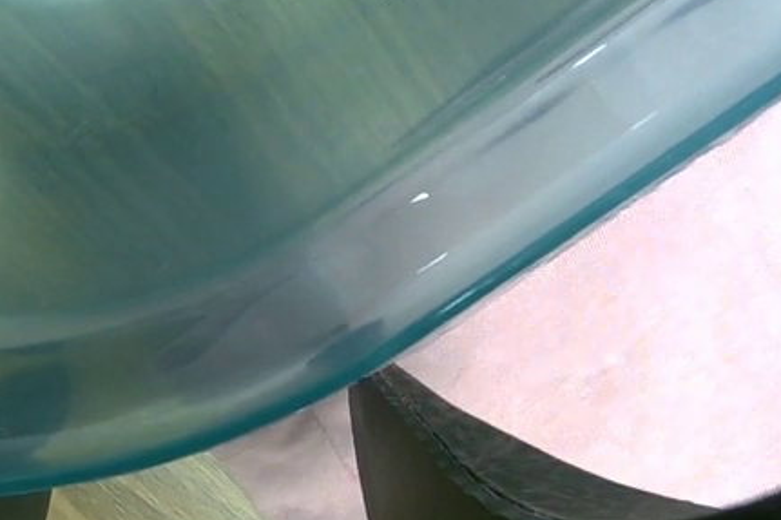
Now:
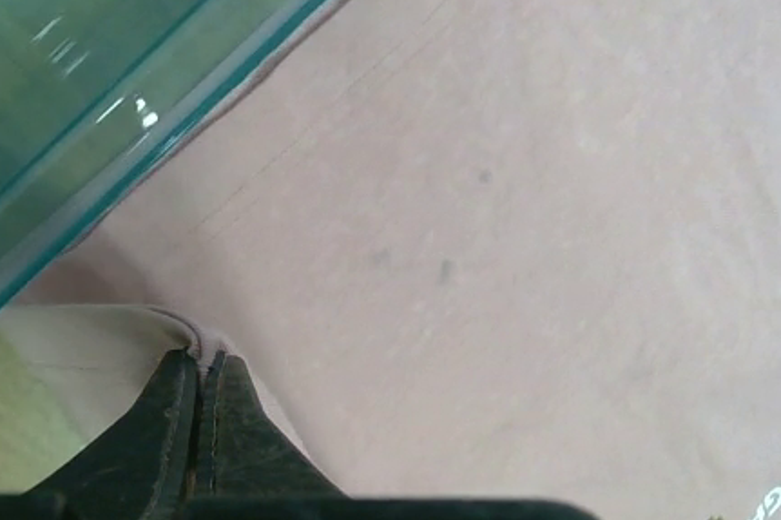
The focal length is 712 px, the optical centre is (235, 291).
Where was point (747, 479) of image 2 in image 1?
out of view
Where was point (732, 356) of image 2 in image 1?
out of view
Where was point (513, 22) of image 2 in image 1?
out of view
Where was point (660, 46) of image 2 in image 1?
out of view
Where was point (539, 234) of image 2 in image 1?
out of view
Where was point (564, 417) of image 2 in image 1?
out of view
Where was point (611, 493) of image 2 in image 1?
out of view
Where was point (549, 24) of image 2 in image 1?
out of view
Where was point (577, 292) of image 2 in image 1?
out of view
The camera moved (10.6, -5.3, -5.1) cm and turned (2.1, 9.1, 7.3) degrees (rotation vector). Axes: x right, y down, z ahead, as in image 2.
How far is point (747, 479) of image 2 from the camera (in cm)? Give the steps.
Same point in image 1: out of view, so can't triangulate
Depth by eye ≈ 29.6 cm
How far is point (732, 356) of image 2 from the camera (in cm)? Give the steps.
Same point in image 1: out of view, so can't triangulate
Depth by eye ≈ 27.4 cm
